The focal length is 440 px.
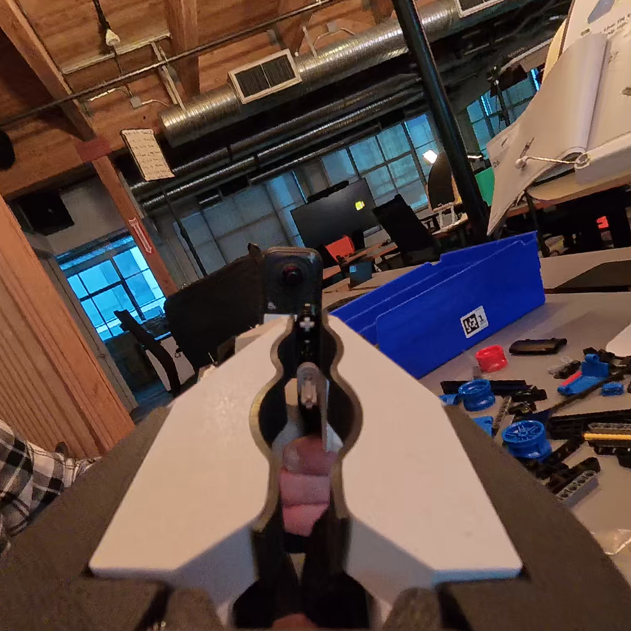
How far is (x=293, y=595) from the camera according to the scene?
10.45 inches

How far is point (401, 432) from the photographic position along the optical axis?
0.086 metres

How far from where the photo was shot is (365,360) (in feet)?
0.357

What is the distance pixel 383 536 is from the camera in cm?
6.5

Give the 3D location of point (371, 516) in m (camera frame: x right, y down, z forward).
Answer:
(0.009, 0.033, 0.068)

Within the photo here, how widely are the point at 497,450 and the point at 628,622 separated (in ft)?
0.106

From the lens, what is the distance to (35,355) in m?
0.677

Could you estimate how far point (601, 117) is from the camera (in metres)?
0.409

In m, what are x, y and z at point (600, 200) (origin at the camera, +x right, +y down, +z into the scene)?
(1.429, -0.550, 2.313)

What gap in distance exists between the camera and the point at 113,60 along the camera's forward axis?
4.523 meters

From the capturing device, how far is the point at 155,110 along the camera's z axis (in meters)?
5.215

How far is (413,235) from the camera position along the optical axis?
2.947 m

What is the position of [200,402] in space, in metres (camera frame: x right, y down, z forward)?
(-0.025, 0.019, 0.093)
